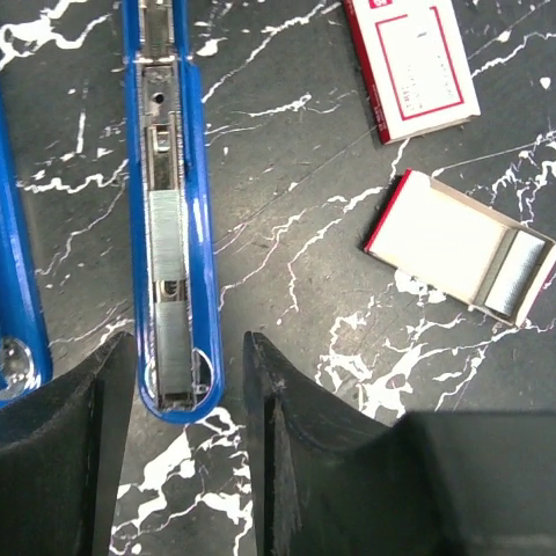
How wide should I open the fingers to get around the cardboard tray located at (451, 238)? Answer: 42 millimetres
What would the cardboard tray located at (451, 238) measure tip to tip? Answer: 73 millimetres
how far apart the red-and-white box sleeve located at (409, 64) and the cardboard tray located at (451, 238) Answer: 75 millimetres
